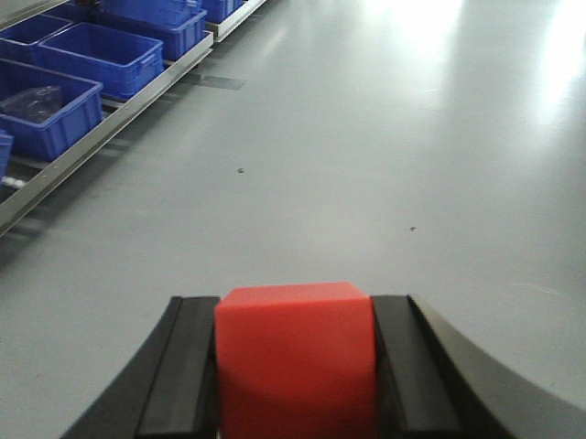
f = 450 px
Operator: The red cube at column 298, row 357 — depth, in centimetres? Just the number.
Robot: 10
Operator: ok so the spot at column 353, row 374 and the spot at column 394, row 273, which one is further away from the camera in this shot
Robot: spot at column 394, row 273
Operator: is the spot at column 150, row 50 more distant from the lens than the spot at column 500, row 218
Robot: Yes
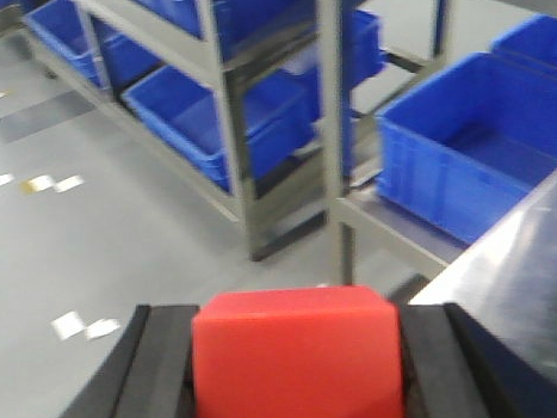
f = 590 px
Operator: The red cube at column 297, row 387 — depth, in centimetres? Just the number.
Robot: 10
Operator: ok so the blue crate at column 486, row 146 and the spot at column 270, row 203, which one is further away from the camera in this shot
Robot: spot at column 270, row 203
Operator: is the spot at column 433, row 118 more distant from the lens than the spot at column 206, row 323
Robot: Yes
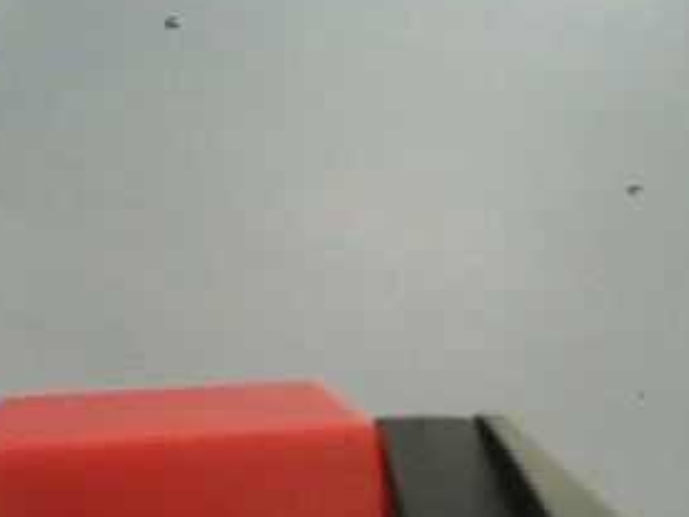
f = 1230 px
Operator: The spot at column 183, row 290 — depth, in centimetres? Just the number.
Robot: 150
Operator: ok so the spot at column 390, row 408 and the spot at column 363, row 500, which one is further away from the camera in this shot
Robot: spot at column 390, row 408
